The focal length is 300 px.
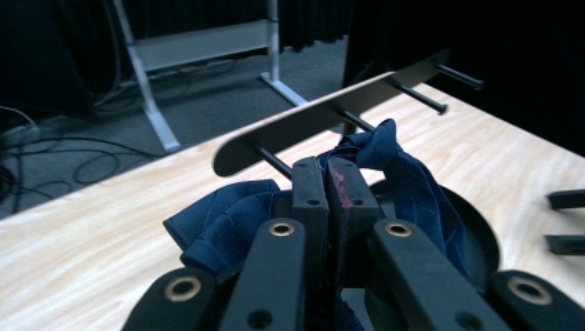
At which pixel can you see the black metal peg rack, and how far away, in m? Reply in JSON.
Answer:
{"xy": [311, 117], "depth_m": 0.178}

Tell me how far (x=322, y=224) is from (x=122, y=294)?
28.8 centimetres

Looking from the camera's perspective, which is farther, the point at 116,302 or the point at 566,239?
the point at 566,239

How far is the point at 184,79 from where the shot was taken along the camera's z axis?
6.120ft

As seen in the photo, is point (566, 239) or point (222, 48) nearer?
point (566, 239)

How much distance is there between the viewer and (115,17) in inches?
54.81

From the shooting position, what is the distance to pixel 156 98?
66.60 inches

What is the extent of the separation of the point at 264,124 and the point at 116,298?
0.813 ft

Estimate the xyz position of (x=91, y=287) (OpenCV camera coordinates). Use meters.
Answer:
(-0.195, 0.118, 0.288)

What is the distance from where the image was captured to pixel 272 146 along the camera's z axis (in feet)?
0.544

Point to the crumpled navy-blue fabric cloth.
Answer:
(228, 221)

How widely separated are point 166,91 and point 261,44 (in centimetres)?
62.0

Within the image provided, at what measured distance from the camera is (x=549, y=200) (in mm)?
380

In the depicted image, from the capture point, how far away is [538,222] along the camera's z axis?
0.367m

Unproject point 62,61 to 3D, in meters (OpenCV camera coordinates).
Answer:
(-0.906, -0.412, 1.169)

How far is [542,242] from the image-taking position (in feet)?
1.134

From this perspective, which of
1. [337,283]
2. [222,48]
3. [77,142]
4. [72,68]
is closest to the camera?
[337,283]

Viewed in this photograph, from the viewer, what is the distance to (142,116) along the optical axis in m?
1.573

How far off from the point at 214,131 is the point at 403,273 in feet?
4.958
